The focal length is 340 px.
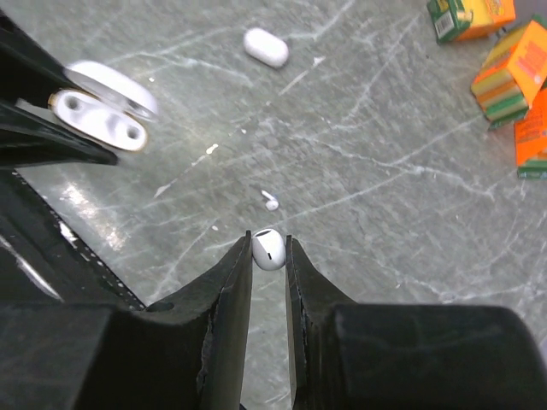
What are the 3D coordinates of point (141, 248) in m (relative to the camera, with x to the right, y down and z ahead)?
(-0.182, 0.059, 0.441)

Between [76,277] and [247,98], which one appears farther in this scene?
[247,98]

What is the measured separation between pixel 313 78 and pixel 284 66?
4.7 cm

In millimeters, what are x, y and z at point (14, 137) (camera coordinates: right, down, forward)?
(-147, -36, 184)

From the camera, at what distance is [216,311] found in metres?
0.07

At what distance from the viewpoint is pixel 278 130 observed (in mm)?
491

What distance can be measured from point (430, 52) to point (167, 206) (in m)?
0.49

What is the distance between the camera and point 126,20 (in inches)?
17.91

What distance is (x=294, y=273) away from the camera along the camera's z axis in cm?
10.0

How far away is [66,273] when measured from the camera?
41.7 cm

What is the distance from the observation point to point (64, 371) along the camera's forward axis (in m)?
0.03

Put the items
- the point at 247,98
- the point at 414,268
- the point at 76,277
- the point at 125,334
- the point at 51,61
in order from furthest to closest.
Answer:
the point at 414,268, the point at 247,98, the point at 76,277, the point at 51,61, the point at 125,334

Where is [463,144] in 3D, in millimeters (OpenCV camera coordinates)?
(307, -98, 558)

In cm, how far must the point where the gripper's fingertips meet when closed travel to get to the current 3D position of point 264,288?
33.8

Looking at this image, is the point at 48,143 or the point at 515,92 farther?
the point at 515,92

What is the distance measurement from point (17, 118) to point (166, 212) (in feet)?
0.91

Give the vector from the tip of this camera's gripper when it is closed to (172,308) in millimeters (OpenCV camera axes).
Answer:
(-18, 4, -77)

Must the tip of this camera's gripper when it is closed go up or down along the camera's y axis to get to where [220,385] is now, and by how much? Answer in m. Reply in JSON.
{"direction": "down", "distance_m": 0.020}

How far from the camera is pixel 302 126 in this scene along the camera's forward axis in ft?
1.64

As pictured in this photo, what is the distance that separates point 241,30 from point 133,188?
0.27m

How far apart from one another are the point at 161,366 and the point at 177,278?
42.7cm

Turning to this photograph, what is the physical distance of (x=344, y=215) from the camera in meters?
0.51

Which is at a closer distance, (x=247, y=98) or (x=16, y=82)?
(x=16, y=82)

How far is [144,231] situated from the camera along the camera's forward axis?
0.44 m

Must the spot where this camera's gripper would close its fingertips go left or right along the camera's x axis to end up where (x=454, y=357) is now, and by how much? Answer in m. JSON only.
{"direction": "right", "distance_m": 0.021}

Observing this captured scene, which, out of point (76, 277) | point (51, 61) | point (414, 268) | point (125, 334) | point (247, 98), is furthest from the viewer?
point (414, 268)

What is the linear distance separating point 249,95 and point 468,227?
41.1 centimetres
